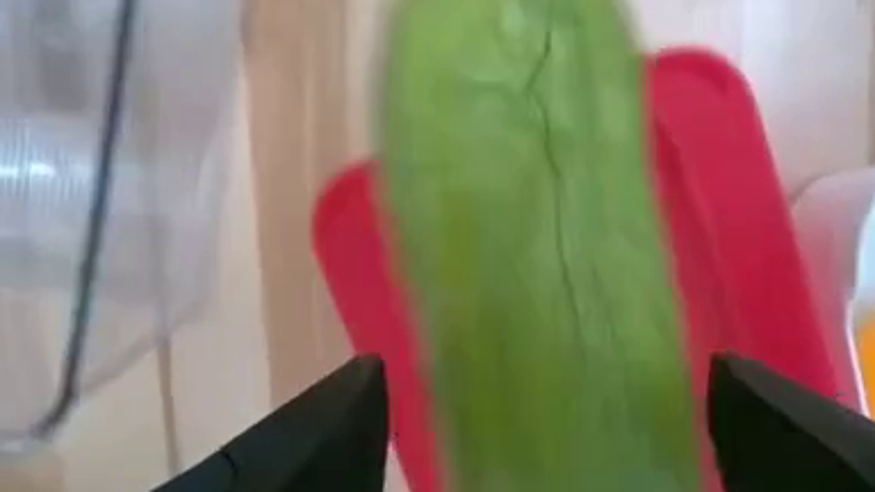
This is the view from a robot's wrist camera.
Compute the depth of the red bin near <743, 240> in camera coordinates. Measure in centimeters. 20.6 cm.
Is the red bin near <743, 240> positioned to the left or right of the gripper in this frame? Right.
